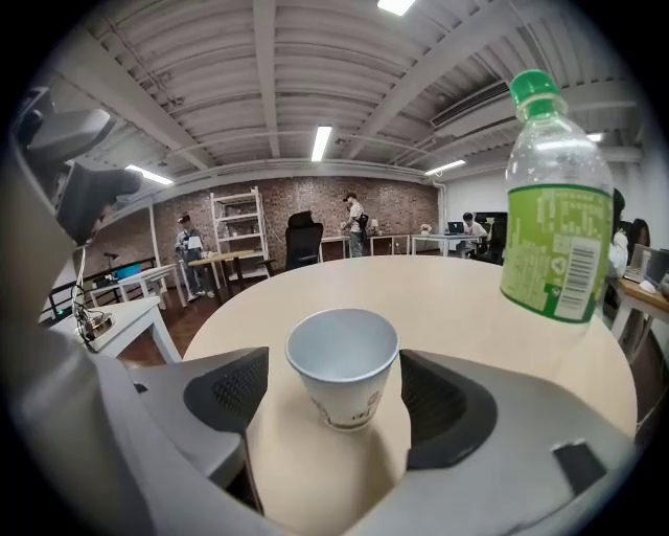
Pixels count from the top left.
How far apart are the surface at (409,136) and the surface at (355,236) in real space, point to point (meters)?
Approximately 2.68 meters.
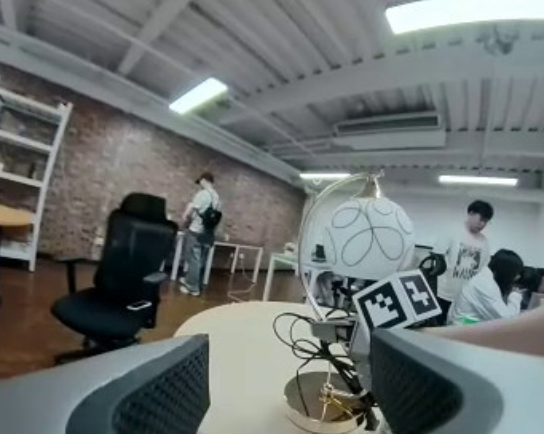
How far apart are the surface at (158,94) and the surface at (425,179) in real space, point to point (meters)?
Approximately 5.48 meters.
